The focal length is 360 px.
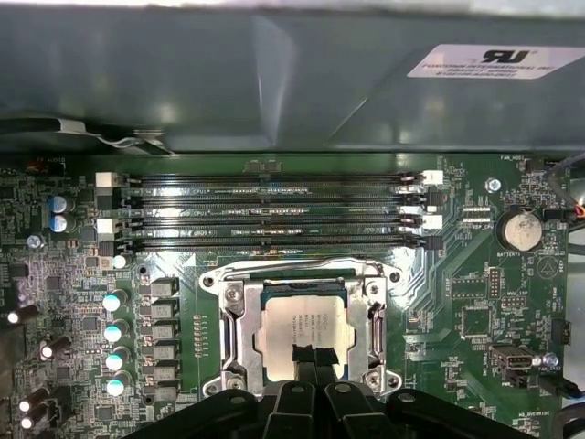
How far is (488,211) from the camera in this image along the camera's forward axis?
0.625 ft

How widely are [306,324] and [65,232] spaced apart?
0.127 meters

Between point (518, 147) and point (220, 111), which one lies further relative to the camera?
point (518, 147)

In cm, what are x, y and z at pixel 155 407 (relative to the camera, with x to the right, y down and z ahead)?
(-7.1, 9.5, 18.5)

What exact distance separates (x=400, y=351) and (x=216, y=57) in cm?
17.2

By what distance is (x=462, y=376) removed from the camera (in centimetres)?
19.5

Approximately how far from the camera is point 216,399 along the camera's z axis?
105 millimetres

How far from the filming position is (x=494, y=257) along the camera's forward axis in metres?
0.192

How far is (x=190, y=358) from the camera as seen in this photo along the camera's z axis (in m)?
0.184

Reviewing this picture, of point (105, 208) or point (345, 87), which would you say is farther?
point (105, 208)

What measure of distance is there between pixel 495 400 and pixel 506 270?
7.2 centimetres

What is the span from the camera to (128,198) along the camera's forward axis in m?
0.168

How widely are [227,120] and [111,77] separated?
1.81 inches

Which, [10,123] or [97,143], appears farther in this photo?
[97,143]

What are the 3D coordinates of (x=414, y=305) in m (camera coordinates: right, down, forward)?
(0.065, 0.043, 0.191)

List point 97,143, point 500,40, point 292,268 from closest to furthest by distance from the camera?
point 500,40 < point 97,143 < point 292,268

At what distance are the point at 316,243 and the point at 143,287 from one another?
89 mm

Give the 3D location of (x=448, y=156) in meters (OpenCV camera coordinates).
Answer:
(0.081, -0.035, 0.187)

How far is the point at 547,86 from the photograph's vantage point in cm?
8.7

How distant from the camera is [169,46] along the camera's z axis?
7.1 centimetres

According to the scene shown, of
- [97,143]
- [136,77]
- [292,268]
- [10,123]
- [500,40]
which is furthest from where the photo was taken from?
[292,268]

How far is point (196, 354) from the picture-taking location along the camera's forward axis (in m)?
0.184
